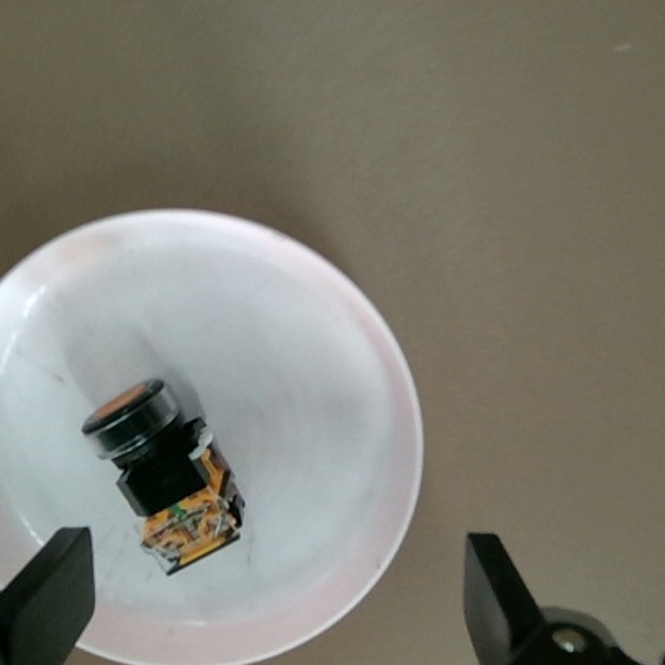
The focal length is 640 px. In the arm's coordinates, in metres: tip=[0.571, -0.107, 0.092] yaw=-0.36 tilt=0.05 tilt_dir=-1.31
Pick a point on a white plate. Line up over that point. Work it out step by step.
White plate: at (212, 305)
Spot straight below the gripper: (291, 430)
Error right in the picture ≈ -0.030 m
Error up in the picture ≈ 0.051 m
Picture right, in the arm's axes = (cos(yaw), sin(yaw)) = (cos(-0.36), sin(-0.36)) = (0.936, -0.352)
Picture up, in the arm's axes = (-sin(yaw), cos(yaw)) = (0.352, 0.936)
Move = error right · picture right + error up · picture up = -0.030 · (0.936, -0.352) + 0.051 · (0.352, 0.936) = (-0.010, 0.058) m
Goal = tip + move = (0.571, -0.107) + (-0.010, 0.058) = (0.561, -0.049) m
Distance to move = √((-0.010)² + 0.058²) = 0.059 m
Lined up before moving (within 0.02 m)? 0.059 ≥ 0.02, so no
